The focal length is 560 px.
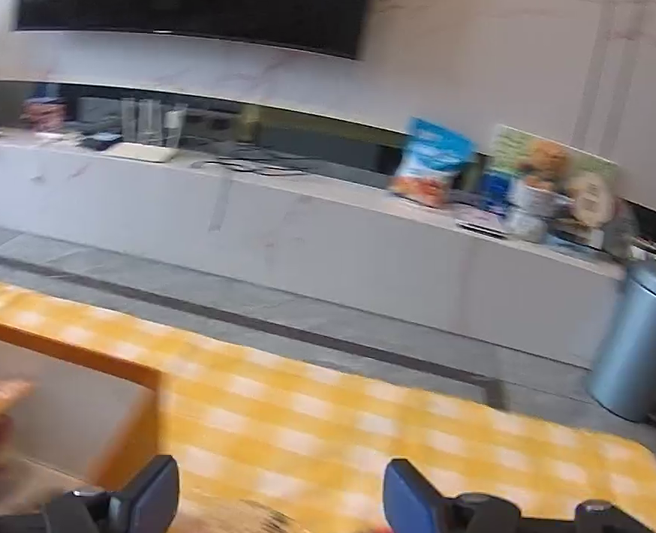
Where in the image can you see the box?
[112, 409]

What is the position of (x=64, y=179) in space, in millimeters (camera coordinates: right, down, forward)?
(-810, -290, 1603)

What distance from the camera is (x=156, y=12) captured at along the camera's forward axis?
5.058ft

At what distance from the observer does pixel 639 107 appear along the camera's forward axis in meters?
1.505

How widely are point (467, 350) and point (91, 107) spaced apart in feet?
4.738

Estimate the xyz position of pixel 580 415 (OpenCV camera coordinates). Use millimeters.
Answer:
(660, 365, 1316)

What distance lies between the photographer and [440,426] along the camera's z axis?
50.6 centimetres

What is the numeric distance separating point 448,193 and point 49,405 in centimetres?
147.2

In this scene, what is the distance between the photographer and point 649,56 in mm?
1442

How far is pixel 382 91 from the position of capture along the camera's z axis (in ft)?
5.355

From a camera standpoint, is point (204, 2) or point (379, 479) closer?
point (379, 479)

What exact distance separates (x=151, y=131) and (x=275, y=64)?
445mm

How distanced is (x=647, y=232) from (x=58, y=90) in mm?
2052

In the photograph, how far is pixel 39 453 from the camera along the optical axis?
345 millimetres

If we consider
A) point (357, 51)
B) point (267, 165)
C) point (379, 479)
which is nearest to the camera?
point (379, 479)

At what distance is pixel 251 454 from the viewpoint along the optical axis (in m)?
0.425

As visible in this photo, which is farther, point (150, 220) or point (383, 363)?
point (150, 220)

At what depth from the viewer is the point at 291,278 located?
1603 mm

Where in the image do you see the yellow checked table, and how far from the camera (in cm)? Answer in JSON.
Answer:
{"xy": [292, 417], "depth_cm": 47.9}
